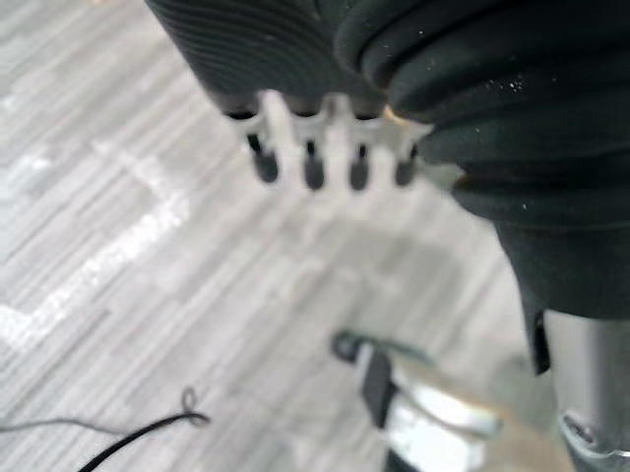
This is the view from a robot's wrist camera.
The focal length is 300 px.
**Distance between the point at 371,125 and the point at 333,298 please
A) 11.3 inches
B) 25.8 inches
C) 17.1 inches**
C)

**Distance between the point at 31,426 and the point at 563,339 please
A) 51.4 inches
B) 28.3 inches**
B)

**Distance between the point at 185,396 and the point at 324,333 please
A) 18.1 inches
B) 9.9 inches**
B)

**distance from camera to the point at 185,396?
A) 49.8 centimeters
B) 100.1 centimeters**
A)

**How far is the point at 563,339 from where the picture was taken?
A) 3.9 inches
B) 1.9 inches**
A)

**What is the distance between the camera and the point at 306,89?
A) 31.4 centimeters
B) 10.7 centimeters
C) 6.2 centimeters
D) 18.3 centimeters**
B)

